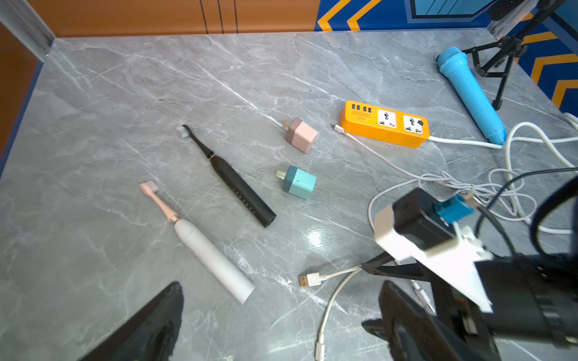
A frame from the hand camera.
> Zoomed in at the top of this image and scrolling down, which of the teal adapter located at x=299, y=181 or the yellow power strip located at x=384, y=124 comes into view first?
the yellow power strip
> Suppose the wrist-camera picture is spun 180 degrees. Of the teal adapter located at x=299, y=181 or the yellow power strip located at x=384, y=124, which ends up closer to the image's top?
the teal adapter
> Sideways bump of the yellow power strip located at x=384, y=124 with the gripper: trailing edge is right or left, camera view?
left
